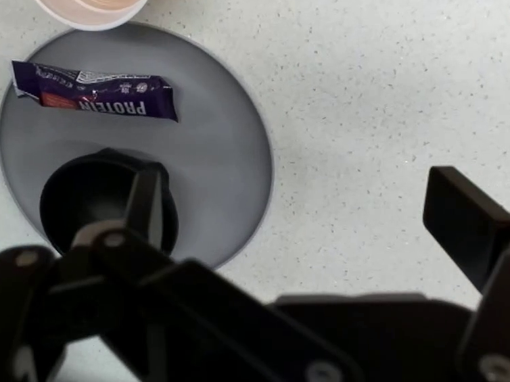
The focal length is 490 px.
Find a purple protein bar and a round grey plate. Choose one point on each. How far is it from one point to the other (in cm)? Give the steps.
Purple protein bar: at (134, 95), depth: about 41.7 cm
Round grey plate: at (212, 149), depth: about 45.2 cm
Offset across the image: about 8.2 cm
Depth offset = 45.2 - 41.7 = 3.5 cm
Straight-line distance = sqrt(offset across the image^2 + depth offset^2) = sqrt(8.2^2 + 3.5^2) = 8.9 cm
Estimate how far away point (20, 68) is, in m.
0.429
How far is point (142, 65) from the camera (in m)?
0.434
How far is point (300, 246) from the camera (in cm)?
47.5
